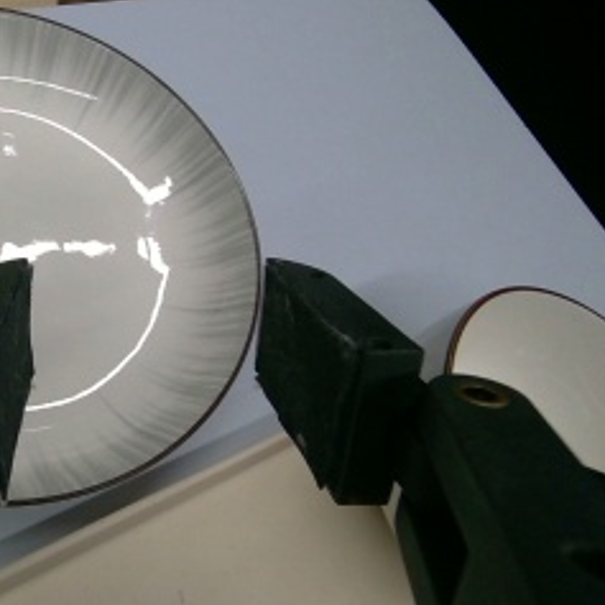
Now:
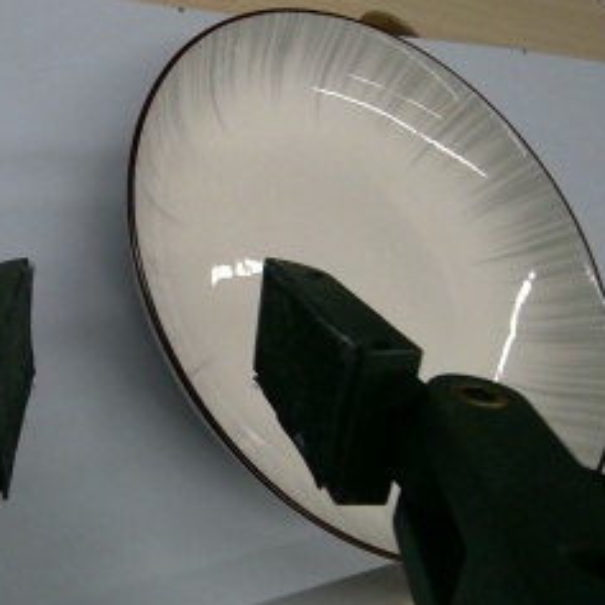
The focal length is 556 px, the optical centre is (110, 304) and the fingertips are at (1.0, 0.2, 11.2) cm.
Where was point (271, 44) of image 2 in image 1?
out of view
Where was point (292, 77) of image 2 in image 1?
out of view
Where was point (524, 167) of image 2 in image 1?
[170, 104]
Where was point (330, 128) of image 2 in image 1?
out of view
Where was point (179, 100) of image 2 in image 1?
out of view
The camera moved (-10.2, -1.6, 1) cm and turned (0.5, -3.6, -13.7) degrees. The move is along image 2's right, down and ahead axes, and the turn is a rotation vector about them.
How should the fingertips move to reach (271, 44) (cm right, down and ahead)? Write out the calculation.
Match in image 1: out of view, so can't triangulate
Estimated depth ≈ 19.4 cm
Right of the camera = (x - centre x) * depth / focal length = (271 - 110) * 19.4 / 556 = 5.6 cm
Down from the camera = (y - centre y) * depth / focal length = (44 - 304) * 19.4 / 556 = -9.1 cm
From the fingertips = (right, down, depth) - fingertips = (5.6, -9.1, 19.4) - (1.0, 0.2, 11.2) = (4.6, -9.3, 8.2) cm
Between the fingers? no
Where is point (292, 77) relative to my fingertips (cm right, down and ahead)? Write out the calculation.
Match in image 1: out of view, so can't triangulate
Estimated depth ≈ 20.4 cm
Right of the camera = (x - centre x) * depth / focal length = (292 - 110) * 20.4 / 556 = 6.7 cm
Down from the camera = (y - centre y) * depth / focal length = (77 - 304) * 20.4 / 556 = -8.3 cm
From the fingertips = (right, down, depth) - fingertips = (6.7, -8.3, 20.4) - (1.0, 0.2, 11.2) = (5.7, -8.5, 9.2) cm
Between the fingers? no
